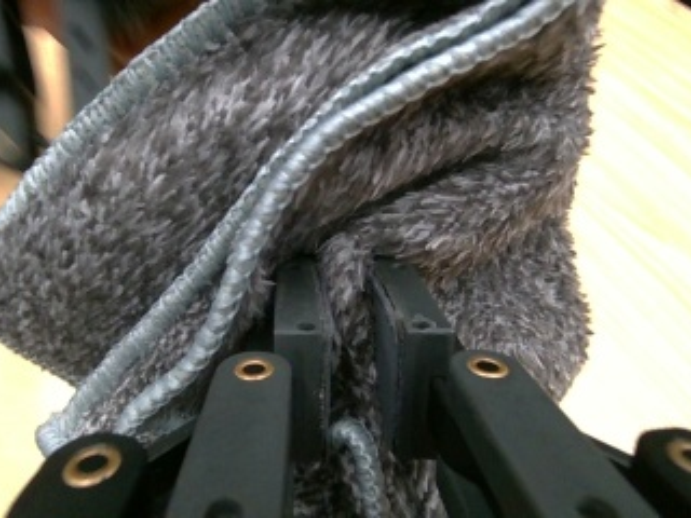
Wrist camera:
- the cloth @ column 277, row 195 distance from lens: 3.3 in
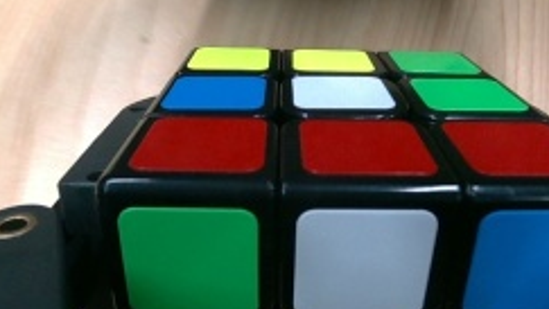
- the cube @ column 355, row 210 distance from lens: 2.4 in
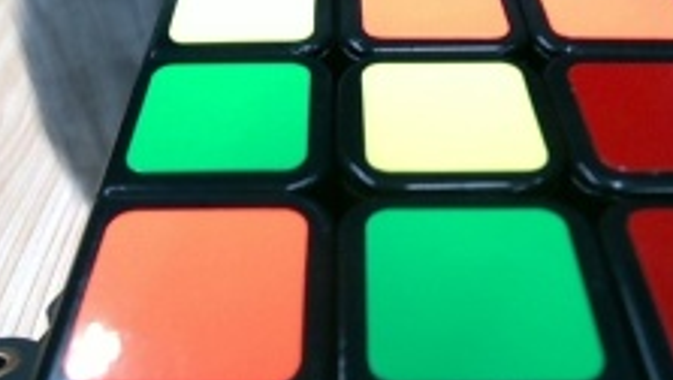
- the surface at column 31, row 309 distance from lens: 8.6 in
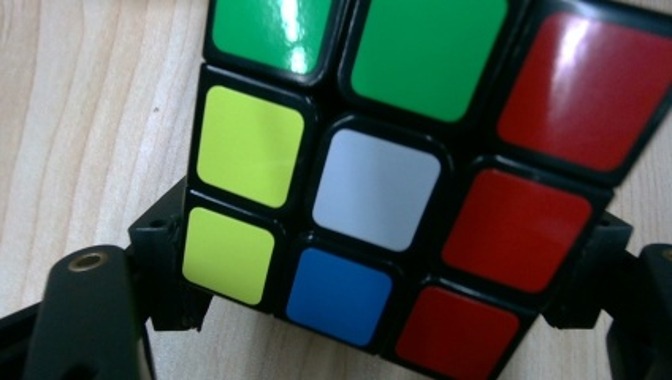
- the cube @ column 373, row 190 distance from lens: 1.7 in
